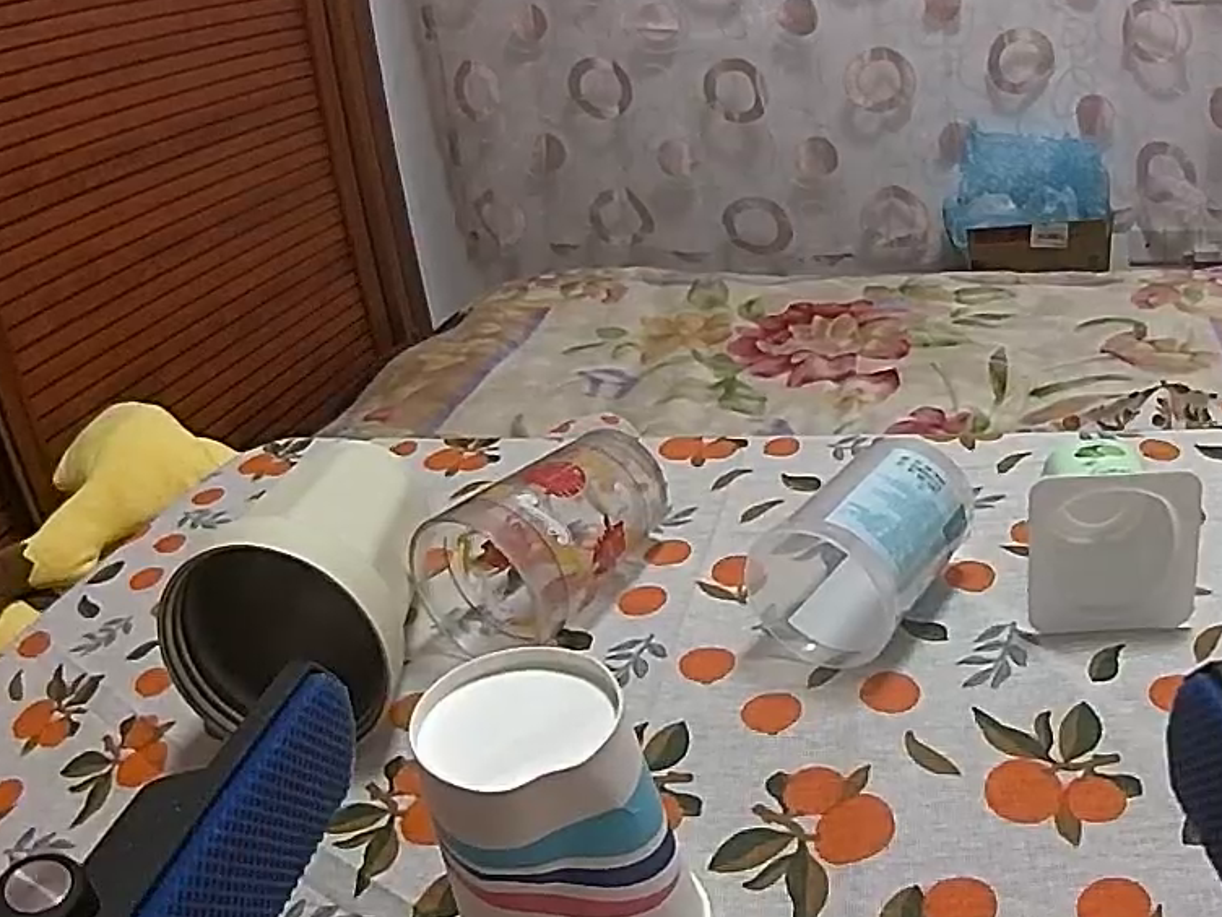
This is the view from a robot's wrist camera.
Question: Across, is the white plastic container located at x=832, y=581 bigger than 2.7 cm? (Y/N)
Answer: Y

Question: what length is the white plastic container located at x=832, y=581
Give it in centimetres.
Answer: Around 9.4 cm, longest side.

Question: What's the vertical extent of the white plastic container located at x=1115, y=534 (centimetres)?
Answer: Its top is 6.1 cm up.

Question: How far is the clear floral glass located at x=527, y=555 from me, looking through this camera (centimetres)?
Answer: It's 35.2 cm away.

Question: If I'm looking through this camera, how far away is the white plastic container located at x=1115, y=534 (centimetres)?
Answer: 33.6 cm from the camera.

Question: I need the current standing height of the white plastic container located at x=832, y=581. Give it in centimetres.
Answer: Its top is 5.6 cm up.

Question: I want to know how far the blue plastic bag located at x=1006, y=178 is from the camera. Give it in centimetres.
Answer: It's roughly 207.7 cm from the lens.

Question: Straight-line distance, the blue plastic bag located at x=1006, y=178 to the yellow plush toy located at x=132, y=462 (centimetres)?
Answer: roughly 181.4 cm

